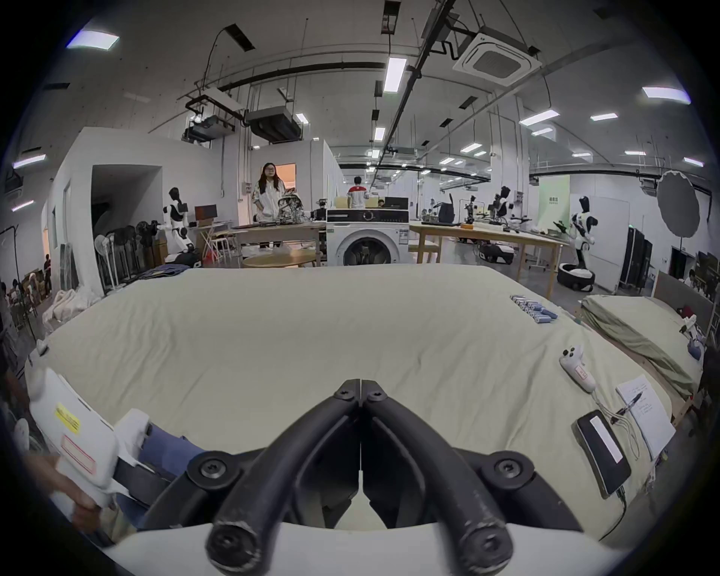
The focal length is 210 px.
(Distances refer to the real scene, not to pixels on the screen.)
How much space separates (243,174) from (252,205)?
3.436ft

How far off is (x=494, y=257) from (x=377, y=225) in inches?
131.58

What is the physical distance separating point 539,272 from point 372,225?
401.3cm

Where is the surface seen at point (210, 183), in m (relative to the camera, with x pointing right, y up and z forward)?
(-4.284, 2.987, 4.661)

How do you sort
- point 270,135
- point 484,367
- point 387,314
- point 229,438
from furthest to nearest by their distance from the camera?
point 270,135, point 387,314, point 484,367, point 229,438

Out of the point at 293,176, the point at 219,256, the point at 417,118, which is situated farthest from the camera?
the point at 417,118

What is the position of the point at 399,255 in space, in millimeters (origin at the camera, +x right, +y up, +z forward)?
(294, 236, 1537)

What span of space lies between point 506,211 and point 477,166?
5.49 meters

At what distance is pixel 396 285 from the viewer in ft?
2.52

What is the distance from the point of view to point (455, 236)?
4.922 feet

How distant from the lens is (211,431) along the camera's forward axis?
0.695 ft

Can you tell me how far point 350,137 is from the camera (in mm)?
7497

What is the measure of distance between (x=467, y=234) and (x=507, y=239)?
0.42m

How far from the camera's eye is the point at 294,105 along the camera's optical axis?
566.8 cm

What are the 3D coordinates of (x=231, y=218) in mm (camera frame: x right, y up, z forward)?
(-3690, 2008, 5233)

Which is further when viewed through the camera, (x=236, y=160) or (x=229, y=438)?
(x=236, y=160)

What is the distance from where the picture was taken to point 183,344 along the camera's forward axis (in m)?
0.39

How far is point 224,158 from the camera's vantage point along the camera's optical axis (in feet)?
15.19

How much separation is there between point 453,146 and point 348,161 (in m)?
4.42

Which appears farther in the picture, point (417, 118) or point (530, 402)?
point (417, 118)

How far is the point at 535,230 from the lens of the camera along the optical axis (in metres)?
3.57

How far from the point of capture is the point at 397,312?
569 mm

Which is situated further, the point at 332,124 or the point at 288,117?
the point at 332,124
